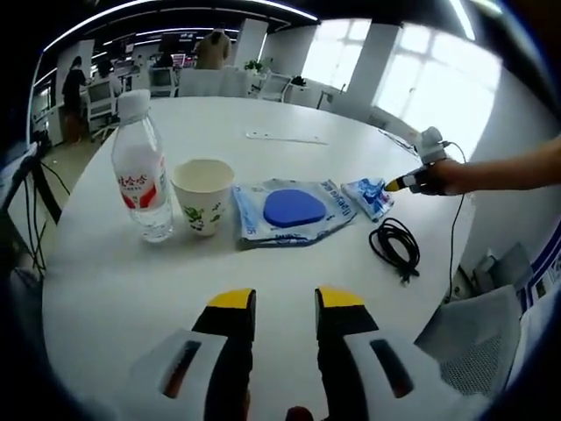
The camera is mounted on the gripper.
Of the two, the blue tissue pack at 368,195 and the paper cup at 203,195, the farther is the blue tissue pack.
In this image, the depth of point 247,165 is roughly 37.0 centimetres.
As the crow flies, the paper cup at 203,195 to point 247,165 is 21.4 centimetres.
